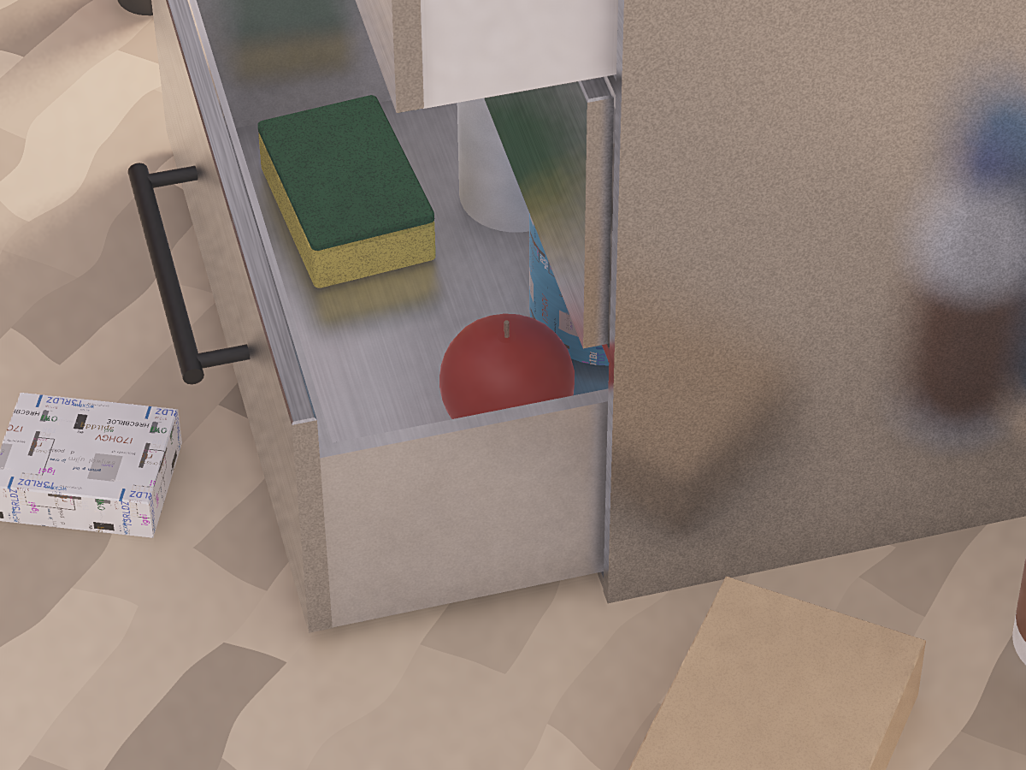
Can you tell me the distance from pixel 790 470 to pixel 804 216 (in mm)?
171

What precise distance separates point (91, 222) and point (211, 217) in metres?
0.16

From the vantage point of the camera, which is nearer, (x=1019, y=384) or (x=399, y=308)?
(x=1019, y=384)

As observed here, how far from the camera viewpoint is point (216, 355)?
1.55m

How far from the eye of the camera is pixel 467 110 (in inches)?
65.98

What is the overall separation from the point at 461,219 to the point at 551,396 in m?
0.19

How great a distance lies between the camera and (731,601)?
4.898ft

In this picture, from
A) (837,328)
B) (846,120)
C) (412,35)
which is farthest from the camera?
(837,328)

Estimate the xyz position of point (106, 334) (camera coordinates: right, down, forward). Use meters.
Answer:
(-0.223, -0.028, 1.684)

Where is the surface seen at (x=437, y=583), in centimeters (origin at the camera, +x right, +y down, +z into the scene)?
(-3.8, 9.9, 152.6)

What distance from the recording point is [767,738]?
4.709ft

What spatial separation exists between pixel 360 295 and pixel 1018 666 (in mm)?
418

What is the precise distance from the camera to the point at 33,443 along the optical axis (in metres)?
1.59

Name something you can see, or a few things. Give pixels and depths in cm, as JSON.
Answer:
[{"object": "box", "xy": [87, 464], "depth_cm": 158.0}]

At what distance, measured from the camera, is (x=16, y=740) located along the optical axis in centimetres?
149.1

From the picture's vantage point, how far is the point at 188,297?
1.70 metres

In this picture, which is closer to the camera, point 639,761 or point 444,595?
point 639,761

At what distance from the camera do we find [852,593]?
1553 millimetres
